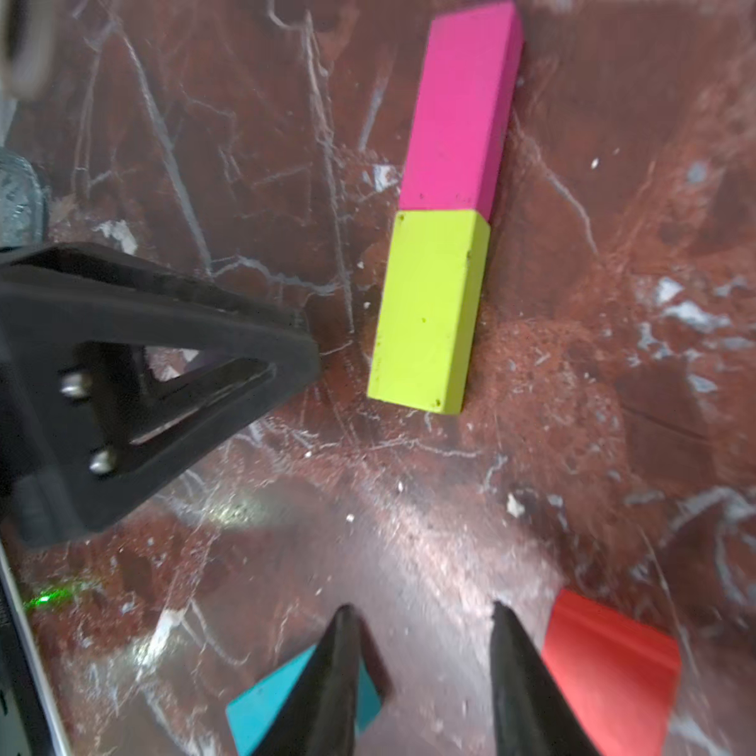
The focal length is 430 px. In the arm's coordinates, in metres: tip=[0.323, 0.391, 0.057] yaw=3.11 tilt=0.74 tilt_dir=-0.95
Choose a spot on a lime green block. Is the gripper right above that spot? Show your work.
Lime green block: at (437, 247)
Going straight down, the gripper lands at: (494, 565)
Gap right in the picture: about -0.012 m
Gap up in the picture: about 0.093 m
Picture right, in the arm's axes = (cos(yaw), sin(yaw)) = (cos(3.11), sin(3.11)) = (-1.000, 0.032)
Picture up, in the arm's axes = (-sin(yaw), cos(yaw)) = (-0.032, -1.000)
Move = gap right * picture right + gap up * picture up = -0.012 * (-1.000, 0.032) + 0.093 * (-0.032, -1.000) = (0.009, -0.093) m
New position = tip + move = (0.323, 0.391) + (0.009, -0.093) = (0.332, 0.298) m
Length of the move = sqrt(0.009^2 + (-0.093)^2) = 0.093 m
Lined up (within 0.02 m)? 0.093 >= 0.02, so no
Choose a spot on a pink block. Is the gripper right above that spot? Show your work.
Pink block: at (475, 40)
Going straight down, the gripper lands at: (494, 565)
Gap right in the picture: about 0.001 m
Gap up in the picture: about 0.153 m
Picture right, in the arm's axes = (cos(yaw), sin(yaw)) = (cos(3.11), sin(3.11)) = (-1.000, 0.032)
Picture up, in the arm's axes = (-sin(yaw), cos(yaw)) = (-0.032, -1.000)
Move = gap right * picture right + gap up * picture up = 0.001 * (-1.000, 0.032) + 0.153 * (-0.032, -1.000) = (-0.006, -0.153) m
New position = tip + move = (0.323, 0.391) + (-0.006, -0.153) = (0.317, 0.238) m
Length of the move = sqrt((-0.006)^2 + (-0.153)^2) = 0.153 m
Lined up (within 0.02 m)? 0.153 >= 0.02, so no
